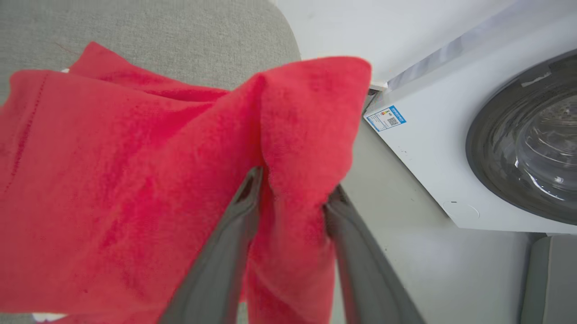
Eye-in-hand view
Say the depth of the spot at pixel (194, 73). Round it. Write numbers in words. Nineteen centimetres.
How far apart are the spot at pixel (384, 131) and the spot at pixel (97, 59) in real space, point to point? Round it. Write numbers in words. Seventy-three centimetres.
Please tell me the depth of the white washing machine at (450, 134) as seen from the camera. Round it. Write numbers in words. Fifty-eight centimetres.
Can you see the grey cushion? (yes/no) Yes.
